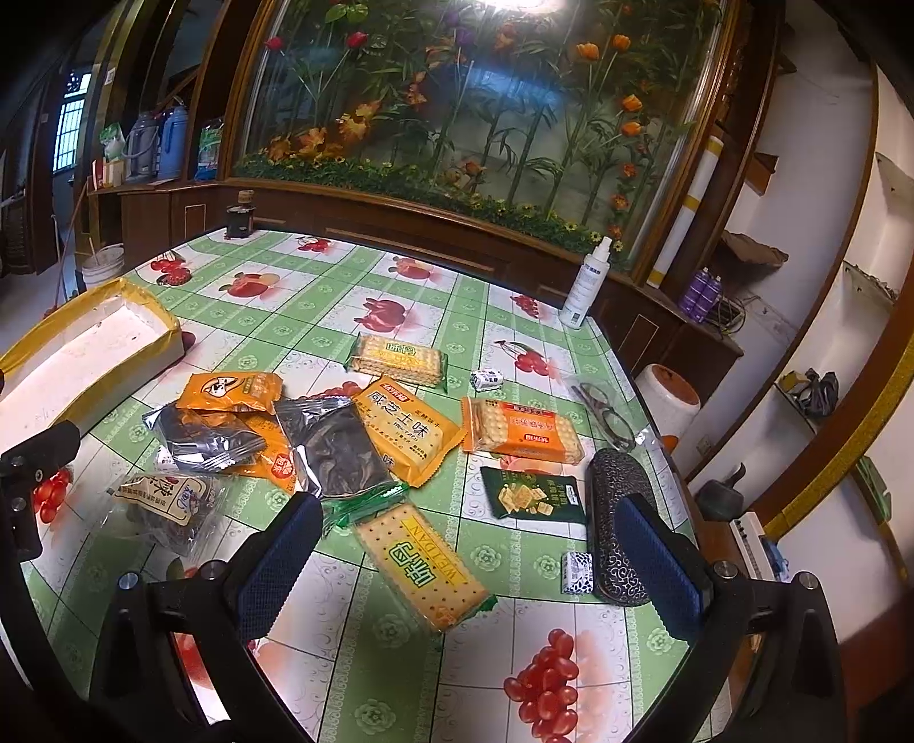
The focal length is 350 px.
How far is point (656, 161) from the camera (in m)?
1.015
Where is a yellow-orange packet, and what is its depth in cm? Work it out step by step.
Pixel: (411, 428)
Edge pixels: (357, 395), (442, 462)
Span in the image = √((442 − 357)² + (462 − 395)²) = 108 px
True span ≈ 9.1 cm
Depth = focal length × true span / span in the image = 350 × 9.1 / 108 = 29.5 cm
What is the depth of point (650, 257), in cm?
119.2
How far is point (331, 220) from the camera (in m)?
1.150
